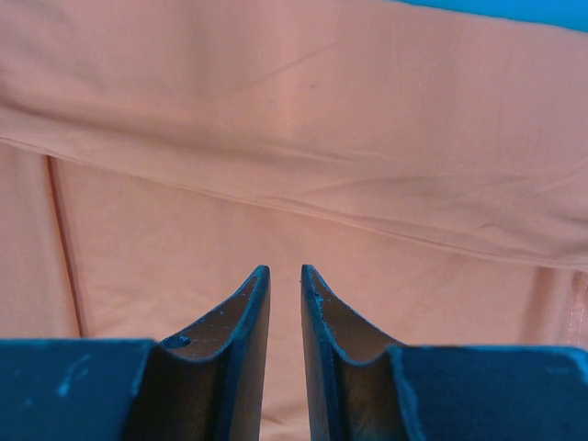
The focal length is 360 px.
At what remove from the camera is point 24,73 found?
0.702 feet

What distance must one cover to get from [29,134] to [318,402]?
24.2cm

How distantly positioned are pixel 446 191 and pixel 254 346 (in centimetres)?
16.7

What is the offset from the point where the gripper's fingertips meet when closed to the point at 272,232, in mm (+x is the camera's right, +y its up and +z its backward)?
(-10, 14, -80)

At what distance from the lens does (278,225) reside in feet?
0.746

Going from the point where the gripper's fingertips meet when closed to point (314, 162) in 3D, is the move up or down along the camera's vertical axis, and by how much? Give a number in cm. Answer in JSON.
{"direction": "up", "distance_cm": 5.7}

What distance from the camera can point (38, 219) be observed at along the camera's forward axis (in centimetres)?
23.5

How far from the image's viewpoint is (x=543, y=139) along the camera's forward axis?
0.667 feet

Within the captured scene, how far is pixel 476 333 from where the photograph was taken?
0.236 metres

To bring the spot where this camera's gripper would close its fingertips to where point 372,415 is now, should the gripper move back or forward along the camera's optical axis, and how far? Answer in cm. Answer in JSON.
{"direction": "back", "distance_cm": 10.4}

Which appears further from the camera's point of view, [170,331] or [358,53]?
[170,331]

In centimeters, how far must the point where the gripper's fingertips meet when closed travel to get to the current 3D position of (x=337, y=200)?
8.5

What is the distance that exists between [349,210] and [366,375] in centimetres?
18.2

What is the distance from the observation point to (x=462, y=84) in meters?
0.199

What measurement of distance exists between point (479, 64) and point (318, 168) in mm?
105

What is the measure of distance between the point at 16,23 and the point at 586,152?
13.29 inches

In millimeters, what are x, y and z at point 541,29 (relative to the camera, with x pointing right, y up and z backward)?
(133, 104, -190)

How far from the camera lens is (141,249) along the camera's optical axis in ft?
0.781

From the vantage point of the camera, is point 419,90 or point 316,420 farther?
point 419,90

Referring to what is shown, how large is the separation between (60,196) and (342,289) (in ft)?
0.636

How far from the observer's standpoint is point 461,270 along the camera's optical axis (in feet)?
0.742

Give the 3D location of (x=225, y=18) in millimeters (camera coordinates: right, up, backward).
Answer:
(-38, 115, -200)

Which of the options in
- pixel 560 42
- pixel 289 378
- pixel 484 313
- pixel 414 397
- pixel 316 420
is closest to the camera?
pixel 414 397

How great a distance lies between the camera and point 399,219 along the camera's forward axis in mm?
220

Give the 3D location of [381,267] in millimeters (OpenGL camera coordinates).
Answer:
(56, -28, -229)

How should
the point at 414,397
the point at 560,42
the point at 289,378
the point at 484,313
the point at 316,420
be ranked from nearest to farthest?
the point at 414,397
the point at 316,420
the point at 560,42
the point at 484,313
the point at 289,378

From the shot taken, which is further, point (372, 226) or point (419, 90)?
point (372, 226)
